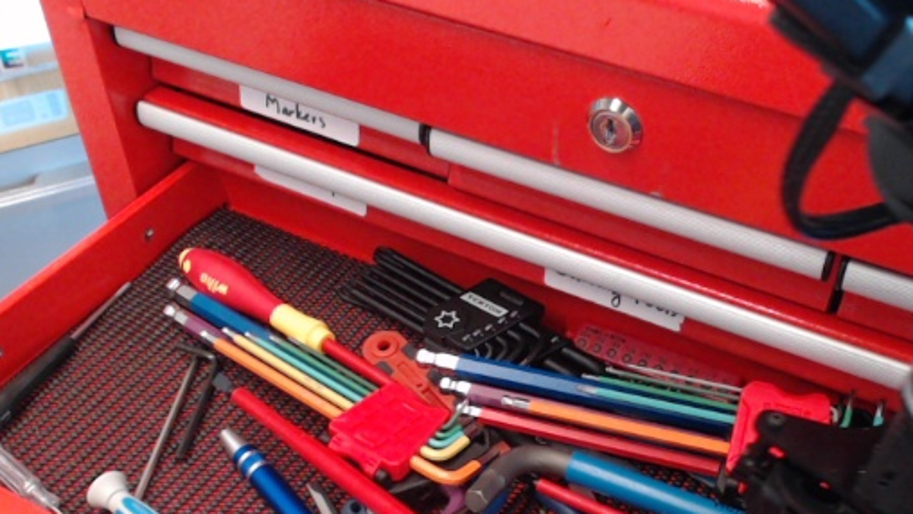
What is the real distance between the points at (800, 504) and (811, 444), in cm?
2.1
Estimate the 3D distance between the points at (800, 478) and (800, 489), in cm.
0.4
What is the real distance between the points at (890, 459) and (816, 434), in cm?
3.4
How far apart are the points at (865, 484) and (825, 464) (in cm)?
1.5
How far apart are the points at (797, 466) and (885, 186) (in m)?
0.15
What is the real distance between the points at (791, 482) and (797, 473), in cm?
0.3
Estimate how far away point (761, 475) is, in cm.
36.4
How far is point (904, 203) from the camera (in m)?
0.22
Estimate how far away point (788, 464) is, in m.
0.36
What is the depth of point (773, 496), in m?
0.35
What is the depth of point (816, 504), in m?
0.36
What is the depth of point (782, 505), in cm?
35.4
